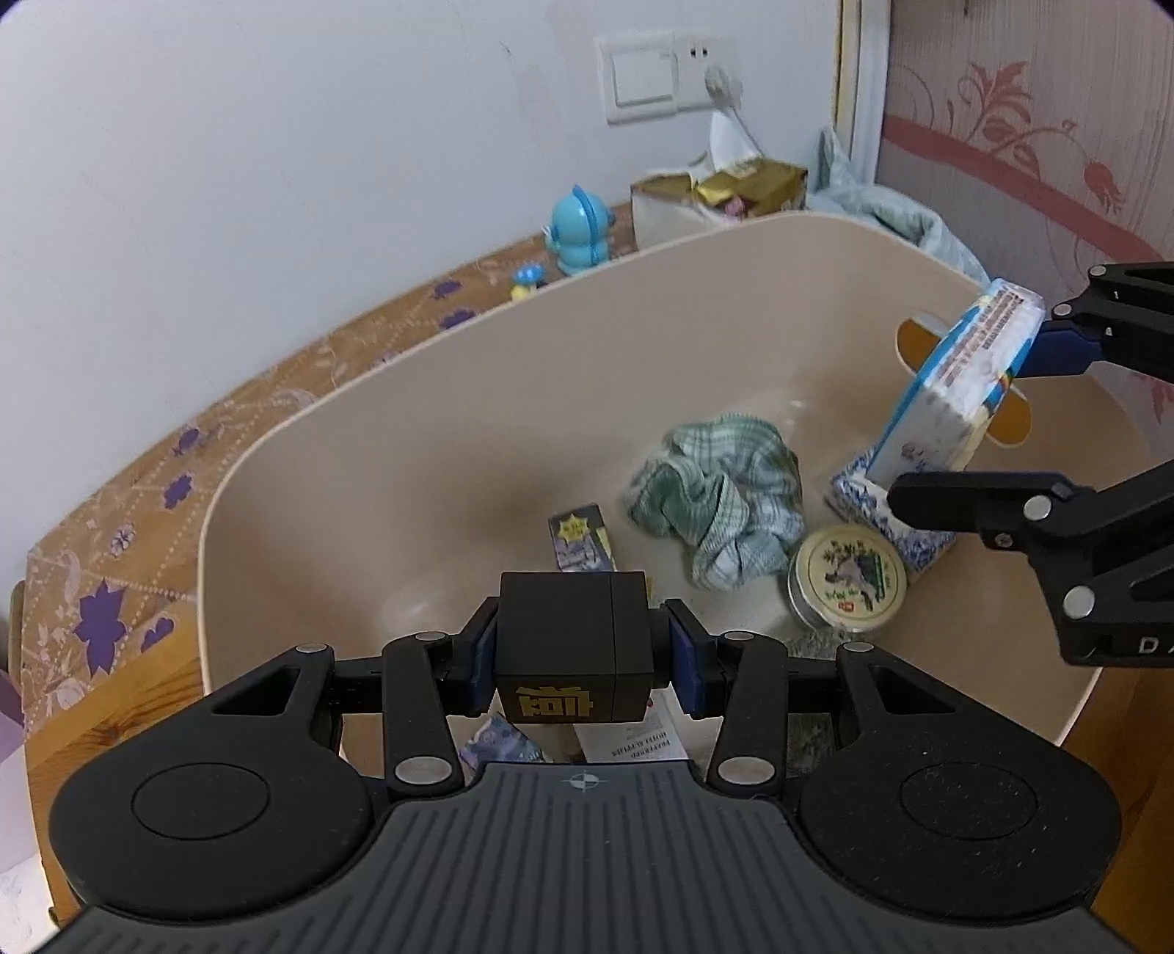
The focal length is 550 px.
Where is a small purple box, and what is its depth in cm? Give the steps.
Location: (582, 540)
Opposite edges: (554, 548), (607, 536)
Size in the image = sqrt((607 - 554)^2 + (548 - 536)^2) = 54 px
True size: about 2.3 cm
Distance = focal length * true size / size in the image = 550 * 2.3 / 54 = 23.4 cm
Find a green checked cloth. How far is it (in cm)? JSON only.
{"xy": [723, 500], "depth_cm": 21.6}
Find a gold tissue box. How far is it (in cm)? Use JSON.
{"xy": [742, 188], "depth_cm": 35.8}
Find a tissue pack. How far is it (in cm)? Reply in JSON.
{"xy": [954, 382], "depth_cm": 10.7}
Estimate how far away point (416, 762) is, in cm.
6.3
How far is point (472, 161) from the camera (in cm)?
39.2
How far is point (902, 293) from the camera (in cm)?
21.4
